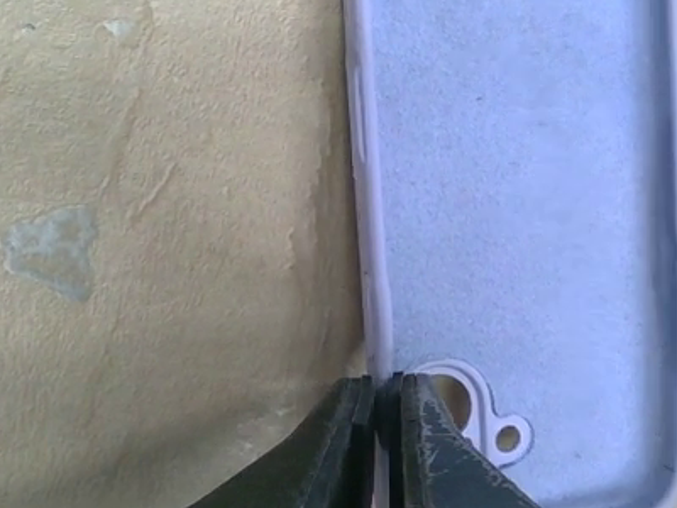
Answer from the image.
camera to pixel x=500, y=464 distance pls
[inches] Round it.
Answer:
7
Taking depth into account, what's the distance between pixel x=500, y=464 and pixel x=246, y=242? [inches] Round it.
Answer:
3
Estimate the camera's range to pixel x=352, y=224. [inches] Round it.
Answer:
6
